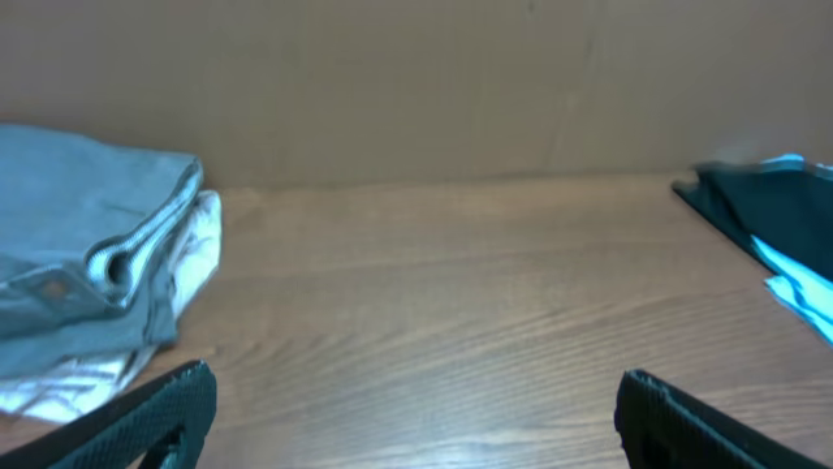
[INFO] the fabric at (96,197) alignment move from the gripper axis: 0.302 m left / 0.069 m down
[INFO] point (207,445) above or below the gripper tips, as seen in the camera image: below
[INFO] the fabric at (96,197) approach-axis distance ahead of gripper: 0.298 m
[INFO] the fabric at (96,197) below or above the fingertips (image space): above
